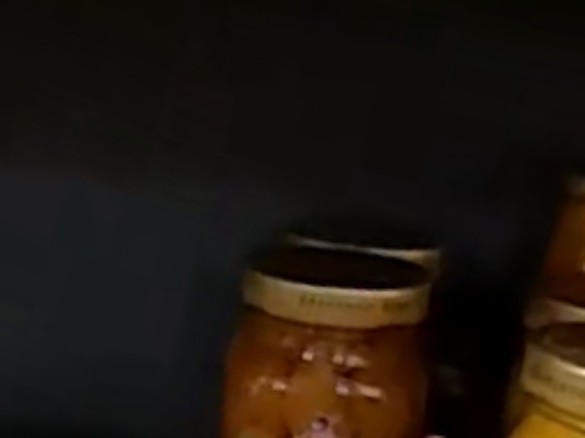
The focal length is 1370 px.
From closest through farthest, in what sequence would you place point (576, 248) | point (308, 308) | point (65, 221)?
point (308, 308) → point (576, 248) → point (65, 221)

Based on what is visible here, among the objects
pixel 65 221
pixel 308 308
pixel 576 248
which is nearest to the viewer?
pixel 308 308

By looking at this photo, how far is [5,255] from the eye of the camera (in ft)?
2.977

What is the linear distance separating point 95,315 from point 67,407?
0.218ft

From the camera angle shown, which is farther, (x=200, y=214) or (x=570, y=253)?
(x=200, y=214)

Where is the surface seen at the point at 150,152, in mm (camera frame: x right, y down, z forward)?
(-98, -46, 945)

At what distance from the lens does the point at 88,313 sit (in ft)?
3.078

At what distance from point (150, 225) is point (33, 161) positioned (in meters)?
0.096

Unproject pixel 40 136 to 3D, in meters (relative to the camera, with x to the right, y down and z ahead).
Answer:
(-0.168, -0.055, 0.907)

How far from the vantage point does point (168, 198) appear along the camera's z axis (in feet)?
3.150

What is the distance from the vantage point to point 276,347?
0.506 metres

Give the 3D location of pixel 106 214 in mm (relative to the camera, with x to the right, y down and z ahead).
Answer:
(-129, -3, 945)

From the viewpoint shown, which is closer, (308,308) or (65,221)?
(308,308)

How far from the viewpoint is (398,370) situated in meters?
0.512

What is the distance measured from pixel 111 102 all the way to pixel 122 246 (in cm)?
10.1

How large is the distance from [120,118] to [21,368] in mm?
183

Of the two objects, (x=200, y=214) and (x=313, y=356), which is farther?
(x=200, y=214)

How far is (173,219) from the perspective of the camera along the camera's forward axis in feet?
3.160

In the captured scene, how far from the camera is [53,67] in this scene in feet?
2.957

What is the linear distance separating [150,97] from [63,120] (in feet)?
0.209

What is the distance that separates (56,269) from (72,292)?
0.066 ft

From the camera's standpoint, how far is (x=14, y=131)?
0.896m

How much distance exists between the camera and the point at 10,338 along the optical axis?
91.4cm
